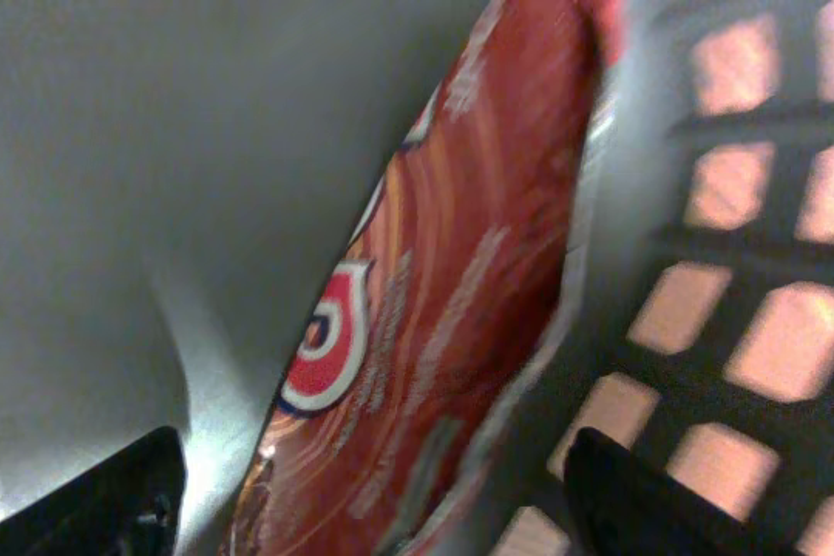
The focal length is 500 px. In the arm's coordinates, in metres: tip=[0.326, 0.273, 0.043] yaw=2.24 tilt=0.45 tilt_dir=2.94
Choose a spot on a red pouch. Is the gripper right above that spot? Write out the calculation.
Red pouch: at (448, 294)
Where the gripper would land: (356, 439)
Error right in the image ≈ 0.019 m
Error up in the image ≈ 0.029 m
Image right, in the arm's axes = (cos(yaw), sin(yaw)) = (cos(2.24), sin(2.24)) = (-0.620, 0.784)
Image up, in the arm's axes = (-sin(yaw), cos(yaw)) = (-0.784, -0.620)
Move = error right · image right + error up · image up = 0.019 · (-0.620, 0.784) + 0.029 · (-0.784, -0.620) = (-0.035, -0.003) m
Target = tip + move = (0.326, 0.273) + (-0.035, -0.003) = (0.291, 0.270) m
Length of the move = √((-0.035)² + (-0.003)²) = 0.035 m
Lined up (within 0.02 m)? 0.035 ≥ 0.02, so no
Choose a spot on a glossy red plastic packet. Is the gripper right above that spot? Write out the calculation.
Glossy red plastic packet: at (417, 340)
Where the gripper would land: (356, 439)
Error right in the image ≈ 0.013 m
Error up in the image ≈ 0.020 m
Image right, in the arm's axes = (cos(yaw), sin(yaw)) = (cos(2.24), sin(2.24)) = (-0.620, 0.784)
Image up, in the arm's axes = (-sin(yaw), cos(yaw)) = (-0.784, -0.620)
Move = error right · image right + error up · image up = 0.013 · (-0.620, 0.784) + 0.020 · (-0.784, -0.620) = (-0.024, -0.002) m
Target = tip + move = (0.326, 0.273) + (-0.024, -0.002) = (0.302, 0.271) m
Length of the move = √((-0.024)² + (-0.002)²) = 0.024 m
Lined up (within 0.02 m)? 0.024 ≥ 0.02, so no
